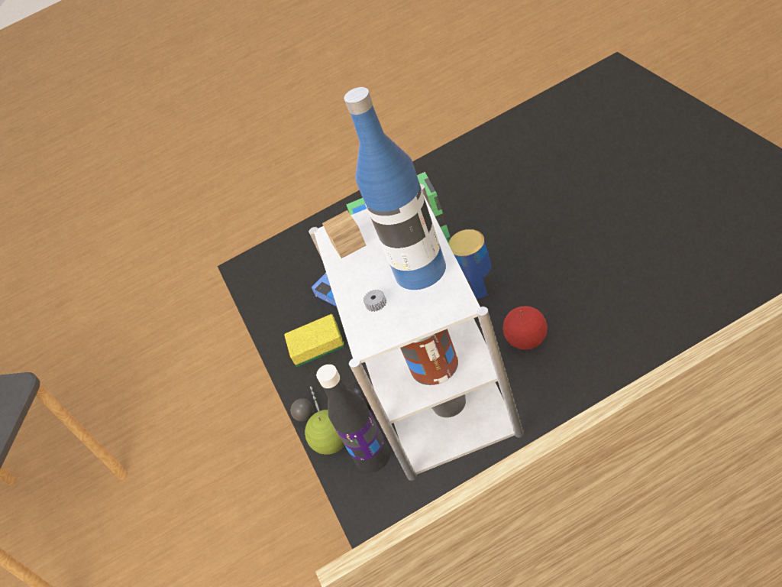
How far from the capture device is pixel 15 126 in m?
4.00

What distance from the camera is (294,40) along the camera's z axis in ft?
12.44

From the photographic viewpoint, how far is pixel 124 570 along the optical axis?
207.3 cm

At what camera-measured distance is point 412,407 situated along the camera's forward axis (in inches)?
46.47

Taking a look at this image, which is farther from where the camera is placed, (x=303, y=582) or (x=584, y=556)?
(x=303, y=582)

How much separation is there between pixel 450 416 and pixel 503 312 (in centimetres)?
23.6

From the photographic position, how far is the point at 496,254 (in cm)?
156.3

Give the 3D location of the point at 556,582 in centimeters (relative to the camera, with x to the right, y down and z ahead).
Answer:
(20.6, 36.1, 100.8)

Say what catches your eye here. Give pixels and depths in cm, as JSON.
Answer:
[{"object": "ball", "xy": [302, 410], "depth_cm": 139.0}, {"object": "sponge", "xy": [314, 340], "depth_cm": 149.7}]

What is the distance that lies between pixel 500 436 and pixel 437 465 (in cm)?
10.9

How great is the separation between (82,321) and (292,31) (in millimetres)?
1808

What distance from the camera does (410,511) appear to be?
1.24 metres

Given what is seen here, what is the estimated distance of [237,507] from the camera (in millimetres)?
2108

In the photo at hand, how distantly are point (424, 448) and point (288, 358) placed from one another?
0.36 metres

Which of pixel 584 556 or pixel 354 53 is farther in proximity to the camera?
pixel 354 53

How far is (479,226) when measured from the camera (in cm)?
162.9

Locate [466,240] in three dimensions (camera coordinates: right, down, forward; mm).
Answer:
(133, -94, 1433)

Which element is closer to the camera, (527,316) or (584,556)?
(584,556)
